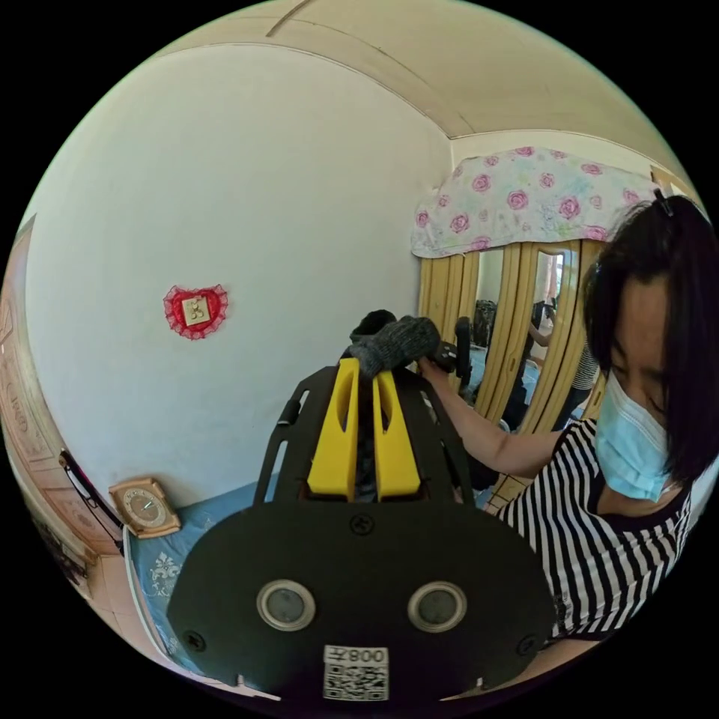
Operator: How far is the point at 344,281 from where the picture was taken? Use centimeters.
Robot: 108.2 cm
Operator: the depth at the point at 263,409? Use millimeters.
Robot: 1015 mm
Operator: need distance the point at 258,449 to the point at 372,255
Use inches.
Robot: 51.2 in
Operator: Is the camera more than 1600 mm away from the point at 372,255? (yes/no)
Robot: no
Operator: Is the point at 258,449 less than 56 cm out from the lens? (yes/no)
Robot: no
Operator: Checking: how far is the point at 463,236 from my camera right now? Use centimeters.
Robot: 102.1 cm
